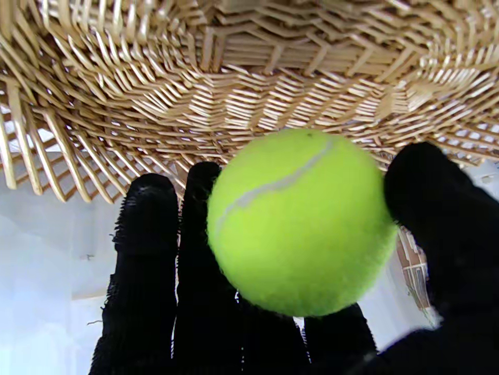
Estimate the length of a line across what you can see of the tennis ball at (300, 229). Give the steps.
Actual span ≈ 5.8 cm
Endpoints: (274, 133), (324, 314)
Apparent span = √((324 - 274)² + (314 - 133)²) = 188 px
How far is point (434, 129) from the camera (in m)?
0.23
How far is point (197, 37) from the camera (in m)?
0.14
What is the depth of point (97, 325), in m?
0.43
